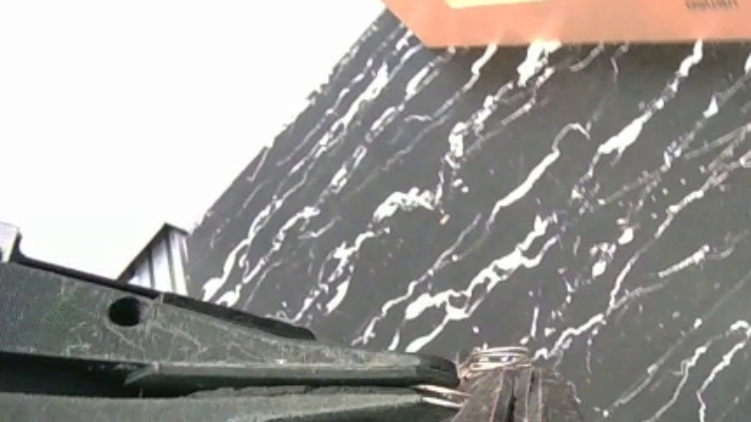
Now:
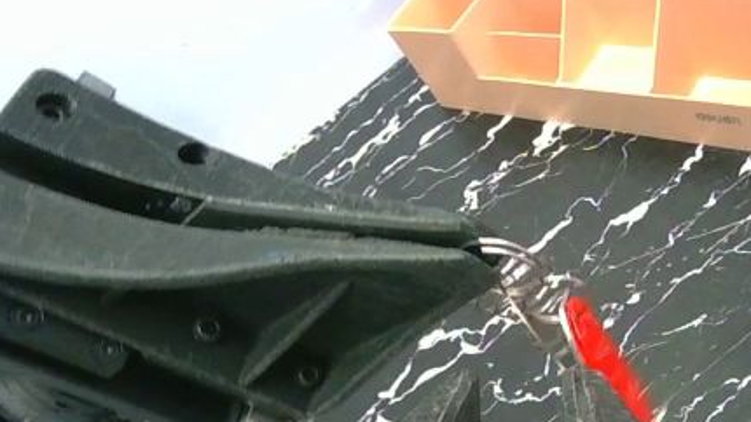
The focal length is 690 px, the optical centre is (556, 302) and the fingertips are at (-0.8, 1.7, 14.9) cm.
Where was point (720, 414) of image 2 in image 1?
[726, 367]
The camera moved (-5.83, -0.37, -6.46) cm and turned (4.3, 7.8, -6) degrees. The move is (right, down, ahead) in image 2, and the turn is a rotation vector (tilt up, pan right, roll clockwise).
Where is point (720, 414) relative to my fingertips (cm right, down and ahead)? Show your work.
Match in image 1: (726, 367)
Lens distortion: small
Without the rotation = (726, 367) rotated by (-4.3, -7.8, 6) degrees = (620, 430)
Disparity in x = 620 - 720 = -100 px
Pixels from centre = 620 - 556 = 64 px
Depth = (focal length · move right - pixels from centre · move ahead) / disparity = (690 · (-5.83) - 64 · (-6.46)) / (-100) = (-4022.7 - (-413.44)) / (-100) = -3609.26 / (-100) = 36.1 cm
Right of the camera = (x - centre x) · depth / focal length = (720 - 556) · 36.1 / 690 = 8.6 cm
Down from the camera = (y - centre y) · depth / focal length = (414 - 302) · 36.1 / 690 = 5.9 cm
From the fingertips = (right, down, depth) - fingertips = (8.6, 5.9, 36.1) - (-0.8, 1.7, 14.9) = (9.4, 4.2, 21.2) cm
Would closing now pinch that exact spot? no
